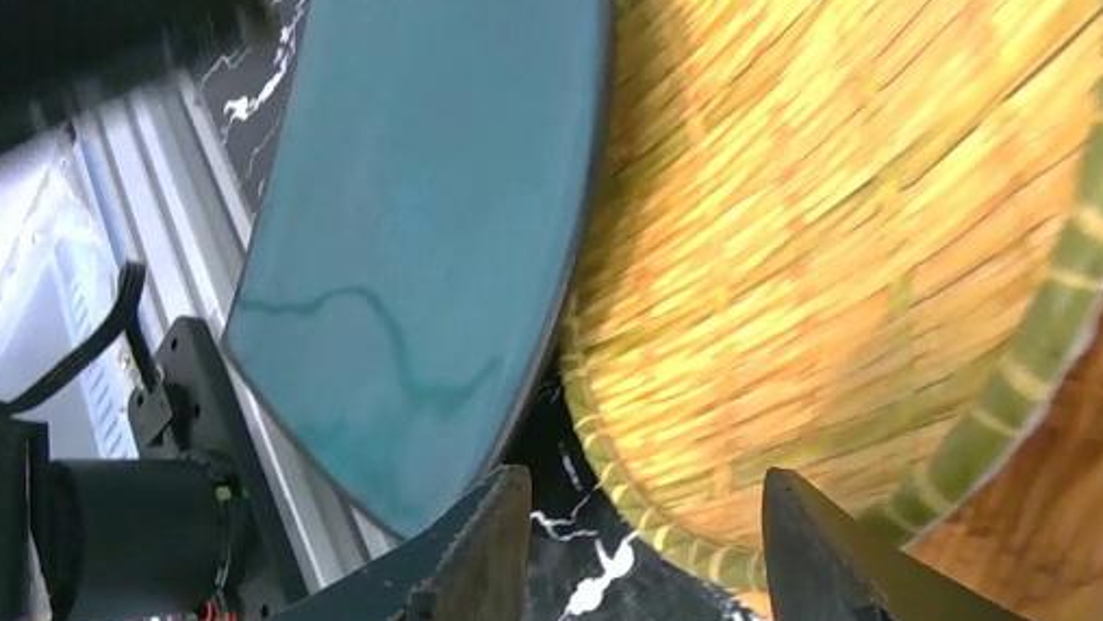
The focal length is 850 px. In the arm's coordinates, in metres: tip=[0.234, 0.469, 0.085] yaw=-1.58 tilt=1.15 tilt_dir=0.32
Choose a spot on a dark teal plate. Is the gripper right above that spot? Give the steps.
Dark teal plate: pixel (396, 309)
Where the gripper would land: (753, 494)
Gap right in the picture ≈ -0.126 m
Gap up in the picture ≈ 0.061 m
Picture right, in the arm's axes = (cos(yaw), sin(yaw)) = (cos(-1.58), sin(-1.58)) = (-0.009, -1.000)
Picture up, in the arm's axes = (-sin(yaw), cos(yaw)) = (1.000, -0.009)
Move = gap right × picture right + gap up × picture up = -0.126 × (-0.009, -1.000) + 0.061 × (1.000, -0.009) = (0.062, 0.125) m
Goal = tip + move = (0.234, 0.469) + (0.062, 0.125) = (0.296, 0.594) m
Length of the move = √(0.062² + 0.125²) = 0.140 m
Lined up (within 0.02 m)? 0.140 ≥ 0.02, so no
